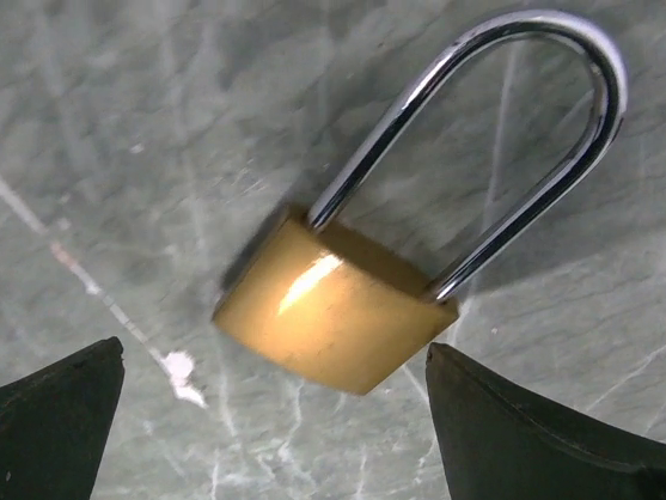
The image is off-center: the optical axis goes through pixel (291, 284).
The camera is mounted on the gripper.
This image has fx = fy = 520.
Operator: Give the coordinates of the steel shackle relative to where the fingertips meet when the gripper is closed, in mm, camera axes x right, y down, z forward.
Robot: 59, -72, -44
Operator: In mm, what are the coordinates of the brass padlock in a camera-aligned frame (x right, y down, z forward) whose origin is the gripper's fingertip point?
Robot: 16, -13, -10
